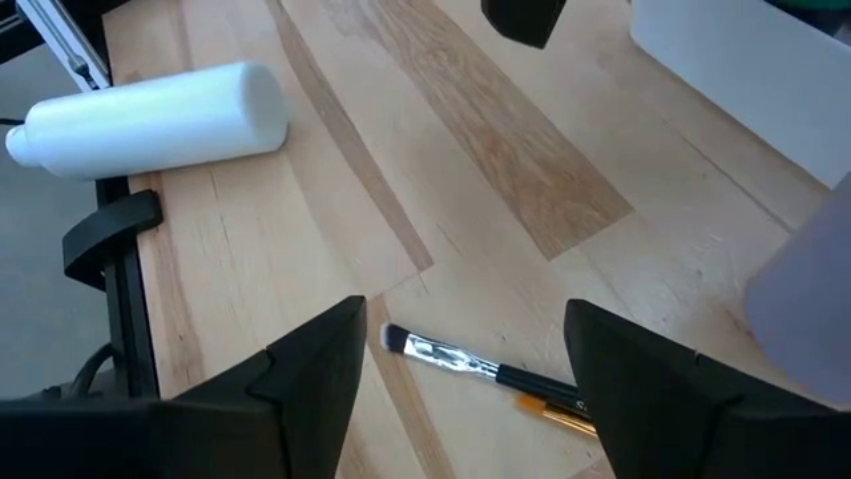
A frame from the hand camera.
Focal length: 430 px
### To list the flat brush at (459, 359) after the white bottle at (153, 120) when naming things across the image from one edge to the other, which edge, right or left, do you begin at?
left

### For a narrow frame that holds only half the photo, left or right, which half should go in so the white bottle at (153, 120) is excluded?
right

